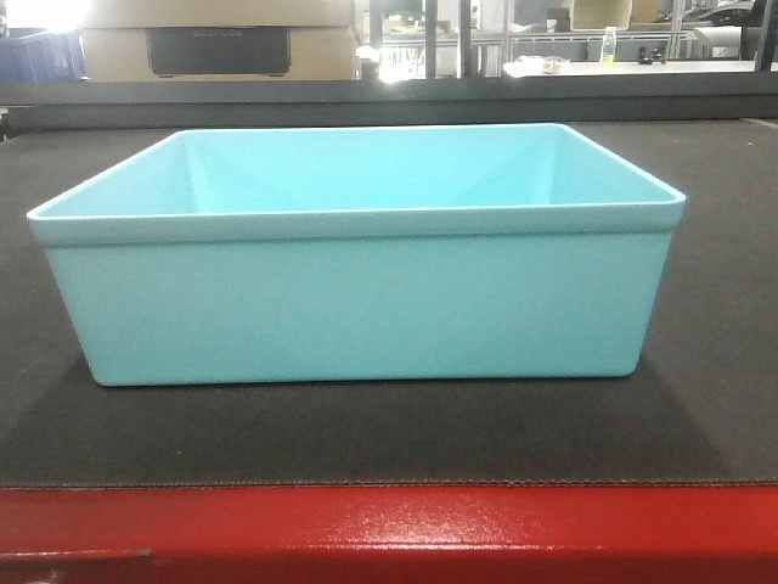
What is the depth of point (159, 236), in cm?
28.8
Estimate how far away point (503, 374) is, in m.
0.322
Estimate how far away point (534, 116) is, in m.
1.062
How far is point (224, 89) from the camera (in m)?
1.069
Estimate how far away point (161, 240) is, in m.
0.290
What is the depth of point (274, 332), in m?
0.314
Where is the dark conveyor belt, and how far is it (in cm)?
(699, 406), 30.3 cm
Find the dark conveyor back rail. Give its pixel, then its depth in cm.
(642, 97), 105.0 cm
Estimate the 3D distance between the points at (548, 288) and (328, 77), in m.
0.884
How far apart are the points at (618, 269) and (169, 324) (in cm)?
23.1
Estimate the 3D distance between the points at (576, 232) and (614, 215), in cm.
1.9
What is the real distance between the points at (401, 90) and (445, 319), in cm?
82.7
